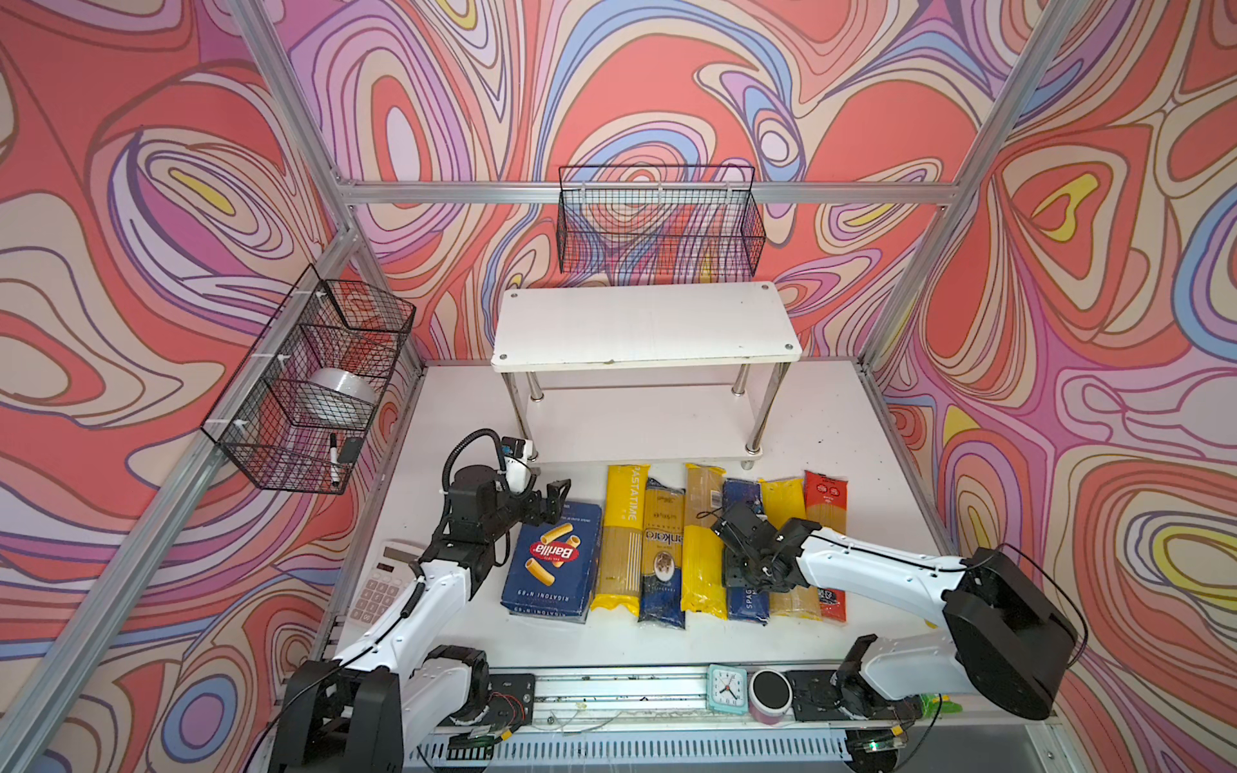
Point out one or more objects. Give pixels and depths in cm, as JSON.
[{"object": "teal alarm clock", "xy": [727, 685], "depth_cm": 74.7}, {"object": "pink round speaker", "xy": [770, 692], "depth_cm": 71.0}, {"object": "yellow Pastatime spaghetti bag", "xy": [622, 545], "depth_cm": 89.2}]
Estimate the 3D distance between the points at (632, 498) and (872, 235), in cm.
76.8
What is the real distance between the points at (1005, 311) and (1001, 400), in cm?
15.7
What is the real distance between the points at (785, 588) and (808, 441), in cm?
40.5
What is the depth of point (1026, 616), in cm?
46.4
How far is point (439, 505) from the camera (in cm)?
66.5
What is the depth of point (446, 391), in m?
1.26
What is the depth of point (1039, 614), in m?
0.45
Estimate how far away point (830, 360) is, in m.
1.29
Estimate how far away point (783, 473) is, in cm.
102.0
